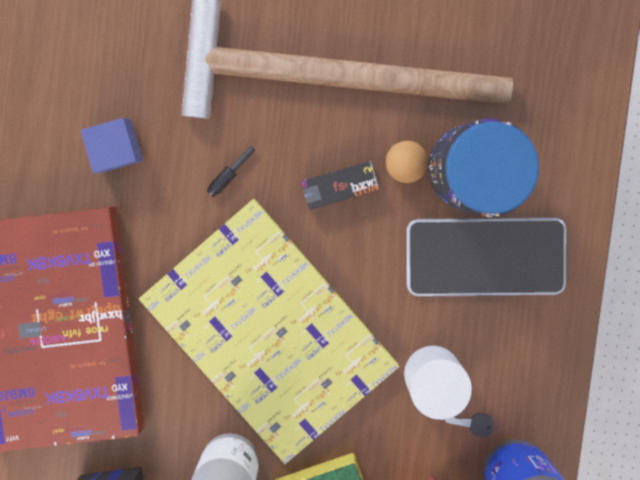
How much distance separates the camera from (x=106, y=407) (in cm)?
97.1

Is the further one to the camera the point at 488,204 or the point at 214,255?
the point at 214,255

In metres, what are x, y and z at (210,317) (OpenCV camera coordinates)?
(-0.105, 0.075, 0.984)

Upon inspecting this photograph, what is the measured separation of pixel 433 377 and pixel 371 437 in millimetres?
115

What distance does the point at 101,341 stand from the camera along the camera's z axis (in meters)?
0.967

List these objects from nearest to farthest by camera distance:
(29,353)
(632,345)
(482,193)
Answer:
1. (482,193)
2. (29,353)
3. (632,345)

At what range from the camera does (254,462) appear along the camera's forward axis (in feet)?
3.191

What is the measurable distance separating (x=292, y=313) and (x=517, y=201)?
0.828 ft

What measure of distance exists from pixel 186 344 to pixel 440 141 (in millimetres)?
310

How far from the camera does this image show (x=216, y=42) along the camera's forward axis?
3.170ft

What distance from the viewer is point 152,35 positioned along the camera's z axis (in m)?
0.981

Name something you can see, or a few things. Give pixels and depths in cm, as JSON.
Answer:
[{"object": "box", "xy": [339, 185], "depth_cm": 96.9}, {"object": "plug", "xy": [228, 174], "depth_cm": 97.7}]

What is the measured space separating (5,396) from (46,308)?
93mm

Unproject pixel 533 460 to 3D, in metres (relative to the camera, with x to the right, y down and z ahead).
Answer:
(0.195, 0.201, 0.934)

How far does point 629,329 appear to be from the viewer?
1.704 meters

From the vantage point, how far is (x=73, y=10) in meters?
0.979

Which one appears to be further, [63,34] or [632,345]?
[632,345]

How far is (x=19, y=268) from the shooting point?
37.87 inches
